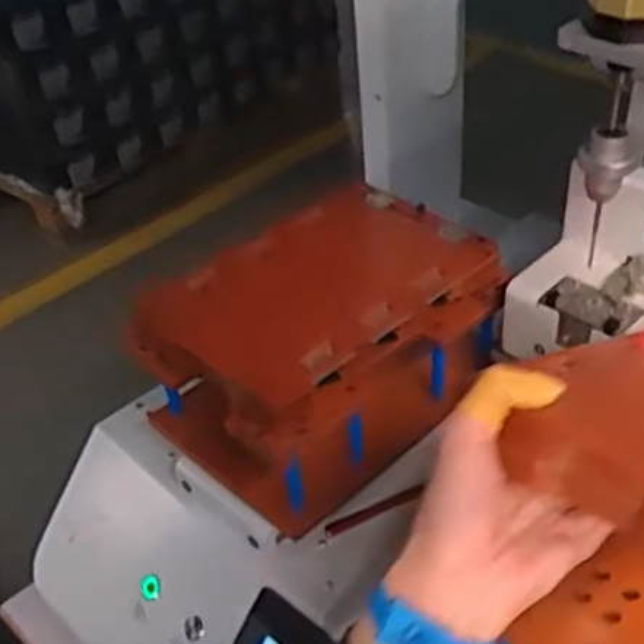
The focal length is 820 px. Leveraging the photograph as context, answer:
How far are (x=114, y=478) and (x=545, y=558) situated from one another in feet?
1.662

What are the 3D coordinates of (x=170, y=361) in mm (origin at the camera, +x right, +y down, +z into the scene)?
(-114, 31, 634)

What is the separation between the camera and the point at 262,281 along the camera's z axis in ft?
2.202

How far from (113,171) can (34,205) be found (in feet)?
0.739

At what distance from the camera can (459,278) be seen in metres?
0.657

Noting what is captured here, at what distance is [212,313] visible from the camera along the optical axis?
25.78 inches

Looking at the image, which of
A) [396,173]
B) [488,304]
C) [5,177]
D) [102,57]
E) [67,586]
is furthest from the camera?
[5,177]

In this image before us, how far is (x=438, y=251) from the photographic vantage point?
678 millimetres

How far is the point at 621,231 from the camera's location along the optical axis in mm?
613

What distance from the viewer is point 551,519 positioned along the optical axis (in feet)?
1.269

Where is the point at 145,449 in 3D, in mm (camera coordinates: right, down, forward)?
(-167, 121, 791)

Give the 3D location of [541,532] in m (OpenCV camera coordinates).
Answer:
(0.104, 0.100, 0.378)

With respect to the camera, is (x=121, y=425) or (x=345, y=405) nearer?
(x=345, y=405)

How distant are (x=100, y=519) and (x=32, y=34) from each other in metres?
1.578

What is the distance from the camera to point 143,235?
226.0 centimetres

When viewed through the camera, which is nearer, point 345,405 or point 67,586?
point 345,405

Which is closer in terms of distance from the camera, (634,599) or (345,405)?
(634,599)

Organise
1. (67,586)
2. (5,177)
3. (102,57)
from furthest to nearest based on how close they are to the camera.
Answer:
1. (5,177)
2. (102,57)
3. (67,586)

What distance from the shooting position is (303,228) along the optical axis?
70.4 centimetres

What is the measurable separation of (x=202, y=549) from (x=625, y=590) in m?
0.401

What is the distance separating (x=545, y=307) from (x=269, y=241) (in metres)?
0.231

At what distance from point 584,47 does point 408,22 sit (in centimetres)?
37.0

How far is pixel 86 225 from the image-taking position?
2243 millimetres
